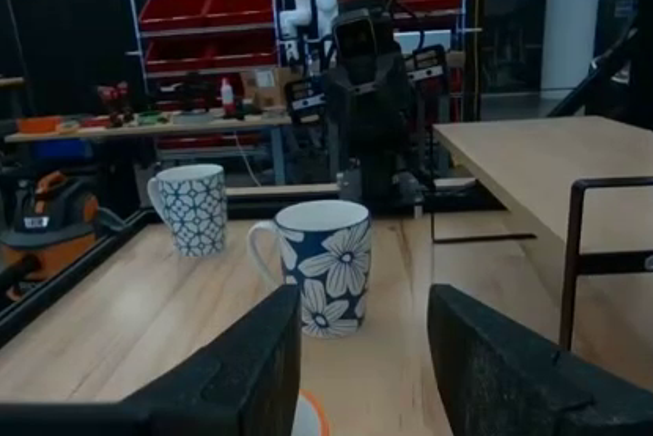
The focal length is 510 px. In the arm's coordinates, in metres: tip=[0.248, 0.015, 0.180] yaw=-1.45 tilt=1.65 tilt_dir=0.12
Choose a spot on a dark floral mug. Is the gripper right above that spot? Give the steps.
Dark floral mug: at (324, 263)
Where the gripper would land: below the image
Error right in the image ≈ -0.019 m
Error up in the image ≈ 0.296 m
Image right, in the arm's axes = (cos(yaw), sin(yaw)) = (cos(-1.45), sin(-1.45)) = (0.121, -0.993)
Image up, in the arm's axes = (-sin(yaw), cos(yaw)) = (0.993, 0.121)
Move = error right * image right + error up * image up = -0.019 * (0.121, -0.993) + 0.296 * (0.993, 0.121) = (0.292, 0.055) m
Target = tip + move = (0.248, 0.015) + (0.292, 0.055) = (0.540, 0.070) m
Distance to move = sqrt(0.292^2 + 0.055^2) = 0.297 m
Lined up (within 0.02 m)? 0.297 >= 0.02, so no
